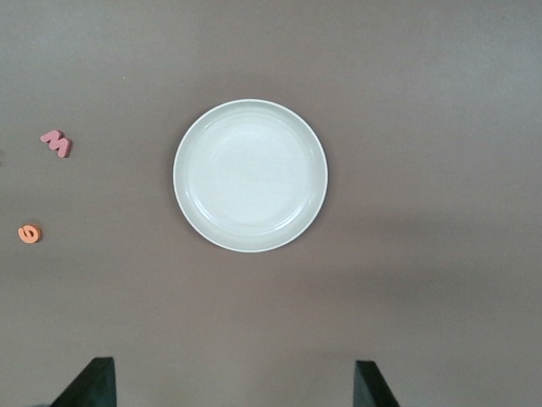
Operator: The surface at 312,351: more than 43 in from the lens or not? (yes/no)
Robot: no
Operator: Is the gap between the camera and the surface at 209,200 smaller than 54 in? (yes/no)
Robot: yes
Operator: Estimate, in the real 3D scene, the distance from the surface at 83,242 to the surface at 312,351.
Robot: 14.6 in
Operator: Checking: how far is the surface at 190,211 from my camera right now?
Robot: 21.2 in
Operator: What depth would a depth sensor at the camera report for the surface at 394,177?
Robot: 21.9 in
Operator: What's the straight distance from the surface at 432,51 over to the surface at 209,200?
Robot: 13.5 in
